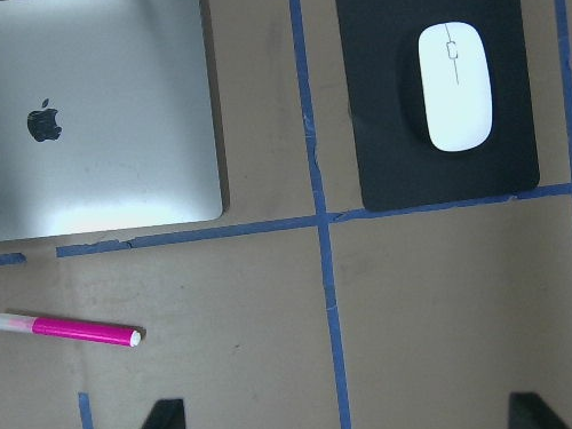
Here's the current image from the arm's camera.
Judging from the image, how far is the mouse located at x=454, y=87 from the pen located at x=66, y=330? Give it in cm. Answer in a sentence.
Taking depth into account, the mouse located at x=454, y=87 and the pen located at x=66, y=330 are 41.6 centimeters apart.

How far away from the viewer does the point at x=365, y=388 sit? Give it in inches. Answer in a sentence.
The camera is separated from the point at x=365, y=388 by 20.0 inches.

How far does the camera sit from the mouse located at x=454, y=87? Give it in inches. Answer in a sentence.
From where the picture was taken, the mouse located at x=454, y=87 is about 18.0 inches away.

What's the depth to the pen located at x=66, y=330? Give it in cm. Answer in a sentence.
The depth of the pen located at x=66, y=330 is 50.4 centimeters.

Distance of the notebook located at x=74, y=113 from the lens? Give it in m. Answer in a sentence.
The camera sees the notebook located at x=74, y=113 at a depth of 0.493 meters.

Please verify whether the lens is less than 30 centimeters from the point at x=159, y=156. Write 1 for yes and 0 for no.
0

